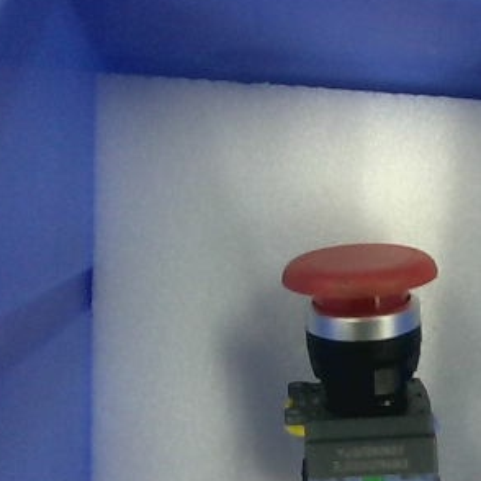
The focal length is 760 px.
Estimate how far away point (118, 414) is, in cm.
21.5
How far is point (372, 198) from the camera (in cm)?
21.0
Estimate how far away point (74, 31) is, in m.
0.18
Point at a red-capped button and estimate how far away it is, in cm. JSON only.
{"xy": [368, 278], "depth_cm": 17.7}
